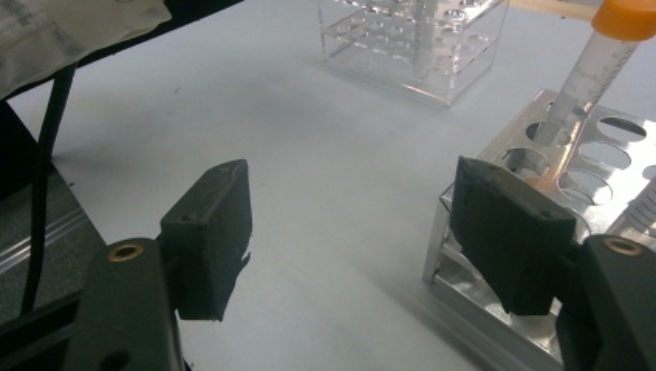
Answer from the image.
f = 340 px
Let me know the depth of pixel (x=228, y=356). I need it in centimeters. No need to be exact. It's roughly 18 cm from the lens.
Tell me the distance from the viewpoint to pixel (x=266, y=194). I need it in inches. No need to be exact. It's roughly 10 in from the lens.
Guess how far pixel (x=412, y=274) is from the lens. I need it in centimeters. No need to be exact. 20 cm, roughly.
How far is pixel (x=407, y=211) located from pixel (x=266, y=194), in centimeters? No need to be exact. That's roughly 10 cm.
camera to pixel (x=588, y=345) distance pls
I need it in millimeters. Roughly 63 mm from the viewpoint.
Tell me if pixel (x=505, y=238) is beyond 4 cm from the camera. Yes
